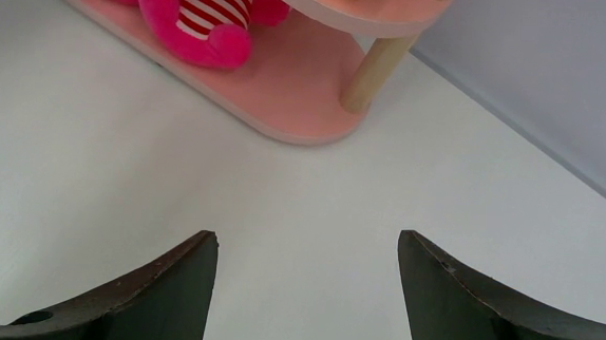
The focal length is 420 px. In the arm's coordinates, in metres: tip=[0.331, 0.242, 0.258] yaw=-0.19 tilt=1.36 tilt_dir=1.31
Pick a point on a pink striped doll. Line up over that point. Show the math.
Pink striped doll: pixel (202, 15)
Going straight down, the gripper lands at: (226, 330)
Offset right in the image: about -0.059 m
Offset up in the image: about 0.260 m
Image right, in the arm's axes = (cos(yaw), sin(yaw)) = (cos(-0.19), sin(-0.19)) = (0.982, -0.189)
Image up, in the arm's axes = (-sin(yaw), cos(yaw)) = (0.189, 0.982)
Move = offset right * image right + offset up * image up = -0.059 * (0.982, -0.189) + 0.260 * (0.189, 0.982) = (-0.009, 0.266) m
Goal = tip + move = (0.331, 0.242) + (-0.009, 0.266) = (0.322, 0.508) m
Distance to move = sqrt((-0.009)^2 + 0.266^2) = 0.266 m
Lined up before the move (within 0.02 m)? 0.266 >= 0.02, so no
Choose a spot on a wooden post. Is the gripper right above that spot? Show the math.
Wooden post: pixel (386, 57)
Going straight down, the gripper lands at: (226, 330)
Offset right in the image: about 0.105 m
Offset up in the image: about 0.222 m
Image right, in the arm's axes = (cos(yaw), sin(yaw)) = (cos(-0.19), sin(-0.19)) = (0.982, -0.189)
Image up, in the arm's axes = (-sin(yaw), cos(yaw)) = (0.189, 0.982)
Move = offset right * image right + offset up * image up = 0.105 * (0.982, -0.189) + 0.222 * (0.189, 0.982) = (0.145, 0.198) m
Goal = tip + move = (0.331, 0.242) + (0.145, 0.198) = (0.476, 0.440) m
Distance to move = sqrt(0.145^2 + 0.198^2) = 0.245 m
Lined up (within 0.02 m)? 0.245 >= 0.02, so no
